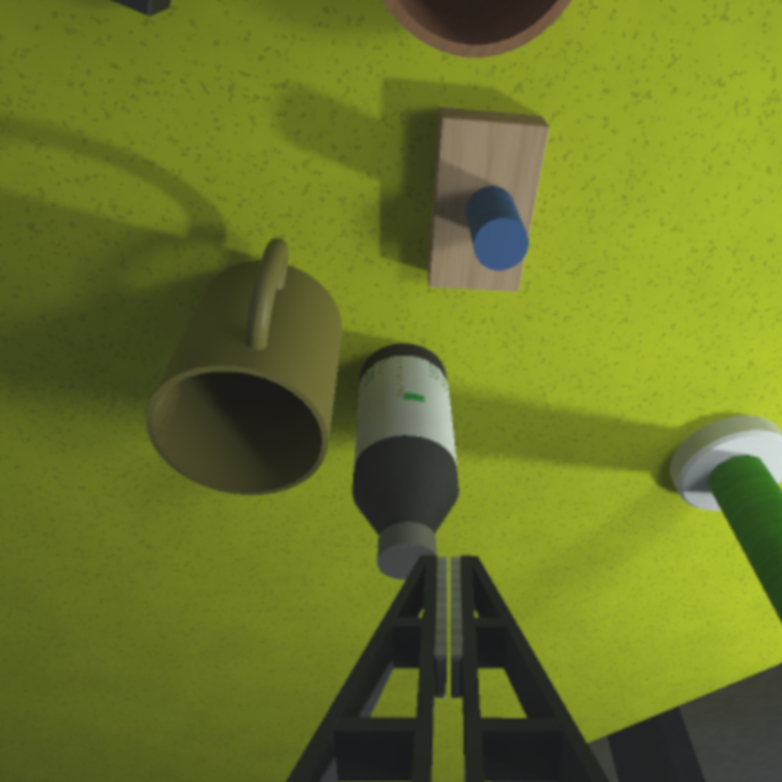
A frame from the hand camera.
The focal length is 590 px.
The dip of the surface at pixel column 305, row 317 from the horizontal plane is 90°.
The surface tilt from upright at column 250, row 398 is 0°.
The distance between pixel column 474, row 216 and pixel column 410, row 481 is 136mm.
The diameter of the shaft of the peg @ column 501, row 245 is 26mm.
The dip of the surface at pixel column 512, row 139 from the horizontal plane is 0°.
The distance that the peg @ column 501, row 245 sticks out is 43mm.
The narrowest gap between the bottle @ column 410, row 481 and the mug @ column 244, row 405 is 20mm.
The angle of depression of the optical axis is 52°.
